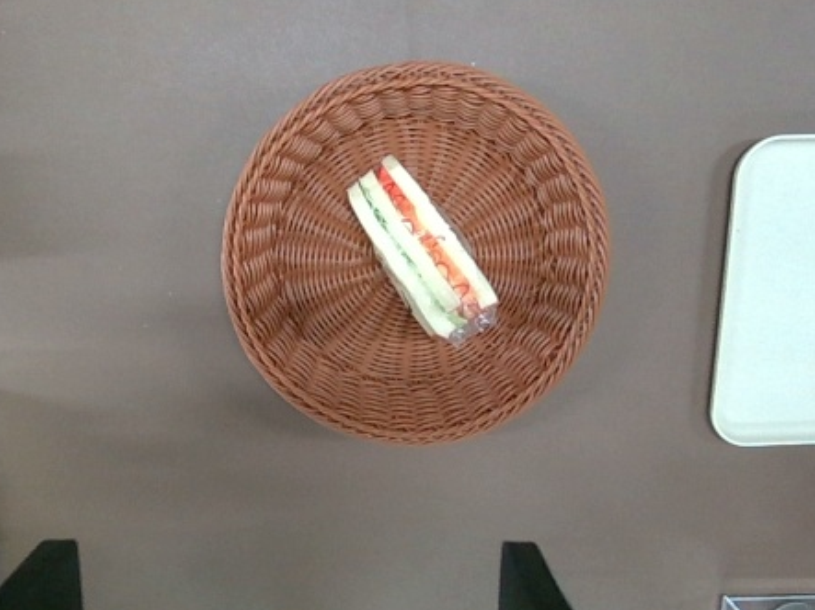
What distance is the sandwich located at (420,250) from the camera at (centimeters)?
I'd say 49.8 centimeters.
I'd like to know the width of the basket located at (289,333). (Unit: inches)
roughly 11.4 inches
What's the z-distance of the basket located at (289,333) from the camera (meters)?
Somewhere near 0.589 meters.
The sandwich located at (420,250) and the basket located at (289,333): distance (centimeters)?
Close to 14.6 centimeters.
